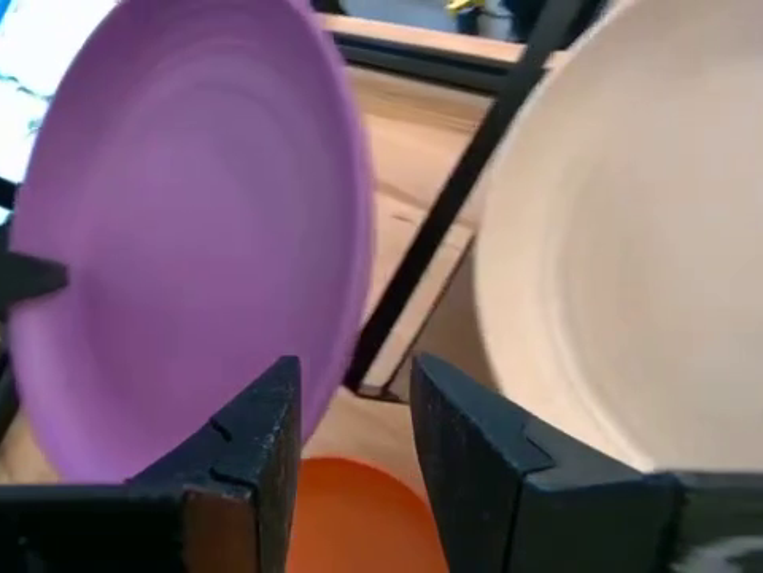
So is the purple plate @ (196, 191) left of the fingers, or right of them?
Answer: left
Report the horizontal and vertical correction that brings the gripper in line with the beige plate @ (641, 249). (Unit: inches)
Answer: 4.1 right, 0.3 up
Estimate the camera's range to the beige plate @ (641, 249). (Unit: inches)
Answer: 6.9
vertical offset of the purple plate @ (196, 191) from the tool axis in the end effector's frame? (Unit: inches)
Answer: 0.8 up
